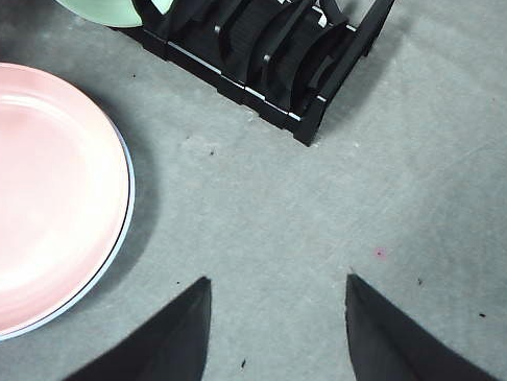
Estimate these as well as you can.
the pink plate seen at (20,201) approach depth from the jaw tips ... 22 cm.
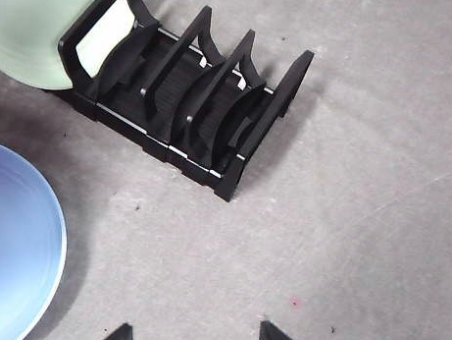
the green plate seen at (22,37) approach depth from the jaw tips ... 29 cm.
